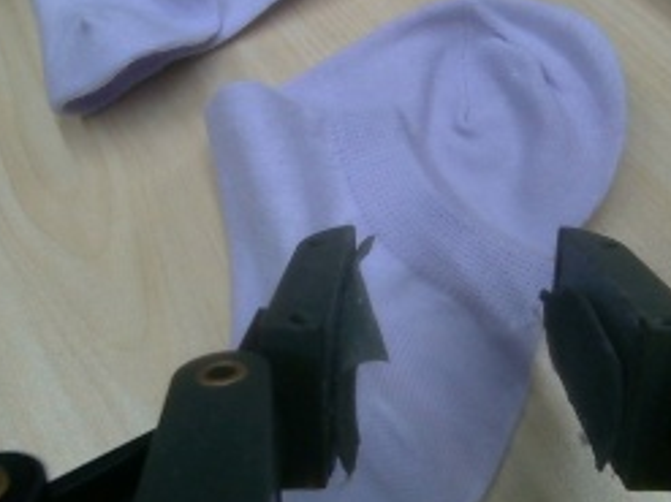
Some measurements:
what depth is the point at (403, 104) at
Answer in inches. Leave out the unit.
6.1
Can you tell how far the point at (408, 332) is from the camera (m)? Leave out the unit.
0.128
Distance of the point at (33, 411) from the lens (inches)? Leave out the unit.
5.7
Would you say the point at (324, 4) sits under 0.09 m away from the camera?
No.
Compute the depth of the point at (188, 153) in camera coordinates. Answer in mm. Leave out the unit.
170
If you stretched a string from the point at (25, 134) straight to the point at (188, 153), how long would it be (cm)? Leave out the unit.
5.4
